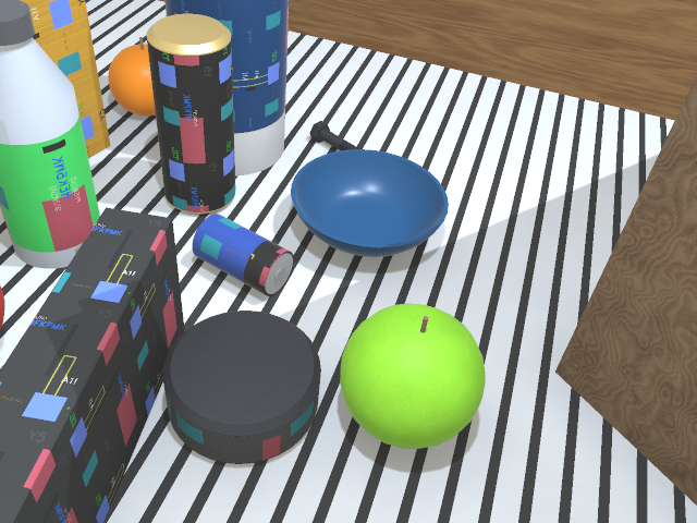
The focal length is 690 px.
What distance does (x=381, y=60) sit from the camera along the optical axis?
0.718 metres

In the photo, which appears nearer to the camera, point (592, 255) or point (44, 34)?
point (44, 34)

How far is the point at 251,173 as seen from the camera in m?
0.555

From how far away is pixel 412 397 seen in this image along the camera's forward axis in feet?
1.104

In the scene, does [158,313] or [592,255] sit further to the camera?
[592,255]

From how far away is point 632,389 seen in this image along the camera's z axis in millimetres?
384

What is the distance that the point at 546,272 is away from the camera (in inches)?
19.68

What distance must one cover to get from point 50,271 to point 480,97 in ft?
1.418

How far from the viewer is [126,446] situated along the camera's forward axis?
13.90 inches

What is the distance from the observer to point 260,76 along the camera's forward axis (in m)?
0.501

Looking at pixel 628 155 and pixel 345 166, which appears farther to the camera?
pixel 628 155

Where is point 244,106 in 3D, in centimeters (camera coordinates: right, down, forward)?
(-7.7, -11.5, 51.0)

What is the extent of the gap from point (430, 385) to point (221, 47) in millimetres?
248

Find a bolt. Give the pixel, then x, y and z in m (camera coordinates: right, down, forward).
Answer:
(329,137), at (-0.016, -0.105, 0.584)

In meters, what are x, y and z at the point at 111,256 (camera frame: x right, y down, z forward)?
(-0.118, -0.002, 0.341)

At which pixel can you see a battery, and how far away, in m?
(243, 254), 0.443 m

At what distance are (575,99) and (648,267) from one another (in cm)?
39.3

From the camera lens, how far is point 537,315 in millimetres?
468

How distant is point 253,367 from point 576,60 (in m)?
0.592

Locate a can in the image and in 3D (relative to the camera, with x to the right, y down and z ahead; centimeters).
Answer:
(242, 386), at (-5.6, 6.6, 36.1)

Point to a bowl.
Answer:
[368, 202]
